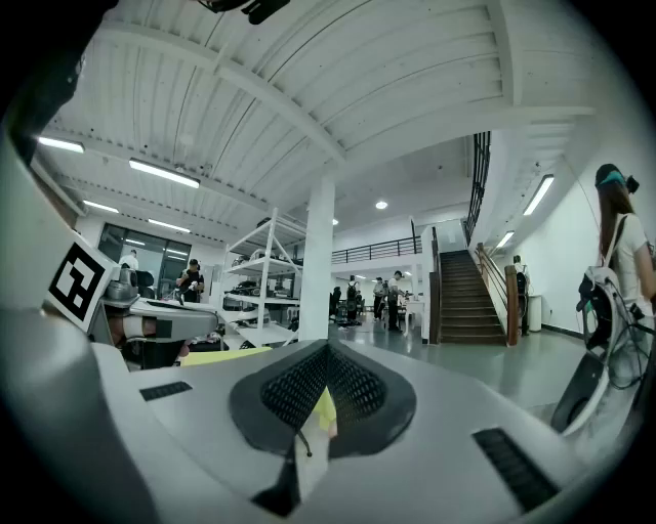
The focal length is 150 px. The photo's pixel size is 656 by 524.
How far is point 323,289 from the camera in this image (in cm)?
168.1

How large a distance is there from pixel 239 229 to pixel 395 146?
456.8 cm

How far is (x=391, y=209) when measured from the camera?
21.511 feet

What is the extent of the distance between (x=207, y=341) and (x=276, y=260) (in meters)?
1.242

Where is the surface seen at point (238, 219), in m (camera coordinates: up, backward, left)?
(1.162, -3.664, 2.393)

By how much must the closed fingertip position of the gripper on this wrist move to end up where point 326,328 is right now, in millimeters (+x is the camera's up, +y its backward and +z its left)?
(-656, -1528, 26)

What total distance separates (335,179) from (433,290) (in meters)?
2.389

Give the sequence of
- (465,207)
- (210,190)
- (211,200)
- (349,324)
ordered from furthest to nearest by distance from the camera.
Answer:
(465,207) → (349,324) → (211,200) → (210,190)

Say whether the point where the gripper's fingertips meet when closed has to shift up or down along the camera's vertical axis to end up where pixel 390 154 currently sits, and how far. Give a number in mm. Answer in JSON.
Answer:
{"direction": "up", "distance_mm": 1265}

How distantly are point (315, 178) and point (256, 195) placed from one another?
138.6cm

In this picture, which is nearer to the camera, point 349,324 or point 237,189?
point 237,189

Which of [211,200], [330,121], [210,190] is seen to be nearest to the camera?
[330,121]

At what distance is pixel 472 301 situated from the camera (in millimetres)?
2630

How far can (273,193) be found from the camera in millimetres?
2662

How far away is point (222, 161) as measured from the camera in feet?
5.879

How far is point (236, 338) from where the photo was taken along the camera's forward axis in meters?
2.593

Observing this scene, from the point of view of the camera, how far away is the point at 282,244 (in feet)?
7.613

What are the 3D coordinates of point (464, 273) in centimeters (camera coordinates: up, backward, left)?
(-28.9, -361.5, -386.4)

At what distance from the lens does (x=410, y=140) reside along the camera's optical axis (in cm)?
123.2

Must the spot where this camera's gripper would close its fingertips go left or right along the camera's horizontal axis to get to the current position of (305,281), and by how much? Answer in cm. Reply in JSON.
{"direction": "left", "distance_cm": 25.0}

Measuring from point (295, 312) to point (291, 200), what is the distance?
138.61 inches

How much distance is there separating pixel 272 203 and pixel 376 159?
2087 mm

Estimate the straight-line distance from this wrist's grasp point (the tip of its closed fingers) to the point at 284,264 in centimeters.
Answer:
163.6

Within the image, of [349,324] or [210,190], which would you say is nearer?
[210,190]

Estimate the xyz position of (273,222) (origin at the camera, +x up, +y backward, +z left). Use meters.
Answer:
(0.431, -1.546, 0.589)

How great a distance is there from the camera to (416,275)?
579.9 cm
